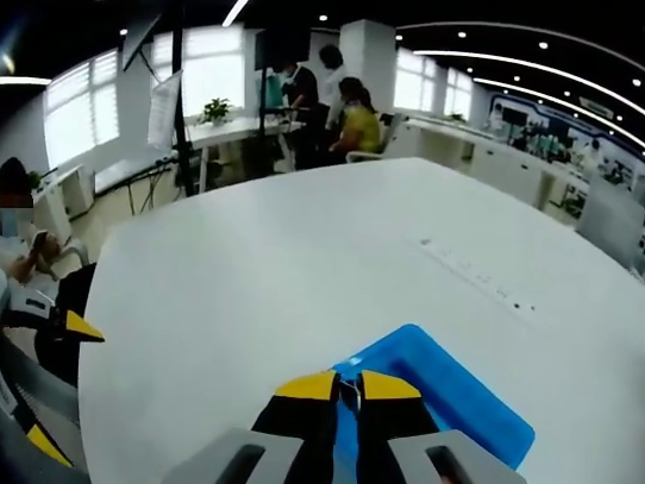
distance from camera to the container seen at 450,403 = 7.0 in
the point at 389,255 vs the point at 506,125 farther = the point at 506,125
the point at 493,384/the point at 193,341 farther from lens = the point at 193,341
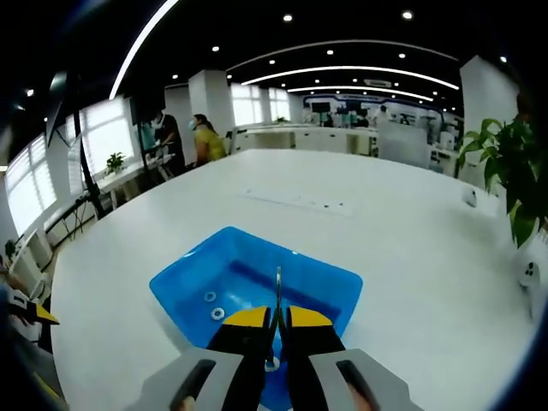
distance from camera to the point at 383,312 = 5.8 in
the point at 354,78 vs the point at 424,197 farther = the point at 354,78
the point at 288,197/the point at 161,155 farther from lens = the point at 161,155
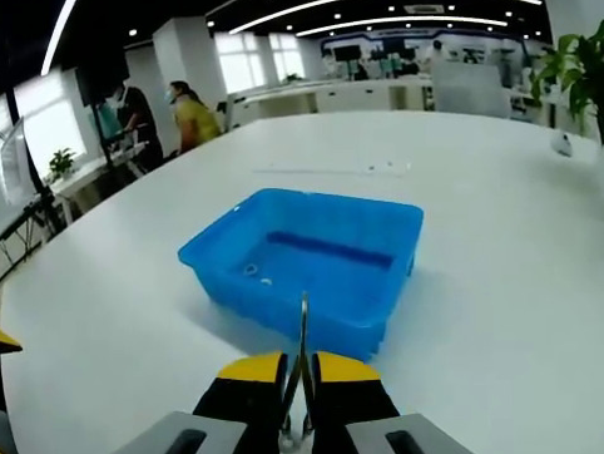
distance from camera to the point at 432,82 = 45.1 in
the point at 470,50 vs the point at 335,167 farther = the point at 470,50
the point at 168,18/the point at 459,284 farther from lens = the point at 168,18
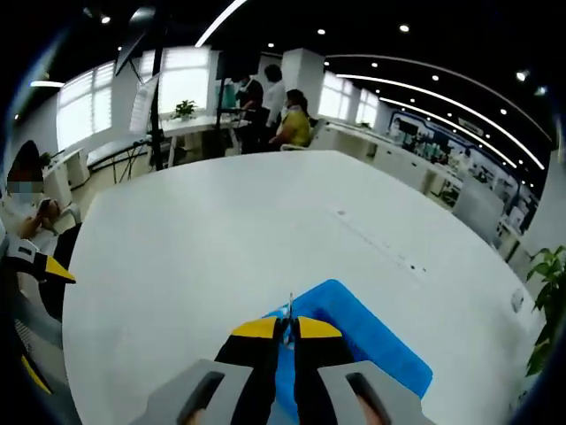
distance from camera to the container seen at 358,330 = 6.8 in
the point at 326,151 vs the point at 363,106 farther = the point at 363,106
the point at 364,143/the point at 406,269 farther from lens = the point at 364,143
